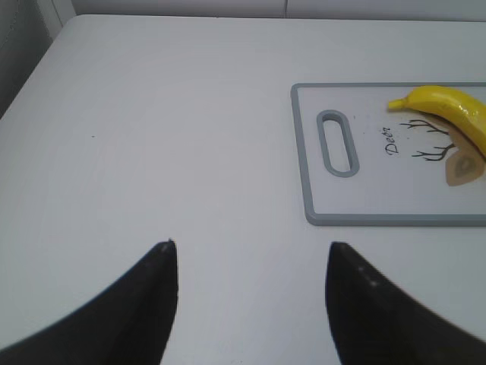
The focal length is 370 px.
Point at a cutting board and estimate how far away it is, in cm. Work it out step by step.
Location: (372, 163)
Opposite edges: (298, 155), (453, 155)
Span in the image = 453 - 298 = 155 px
Physical span ~ 18.0 cm
Distance from the camera = focal length * physical span / span in the image = 370 * 18.0 / 155 = 43.0 cm
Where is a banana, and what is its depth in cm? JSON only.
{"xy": [448, 103], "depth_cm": 45.7}
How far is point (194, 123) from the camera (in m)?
0.485
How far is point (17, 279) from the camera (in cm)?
35.1
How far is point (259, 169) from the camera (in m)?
0.435
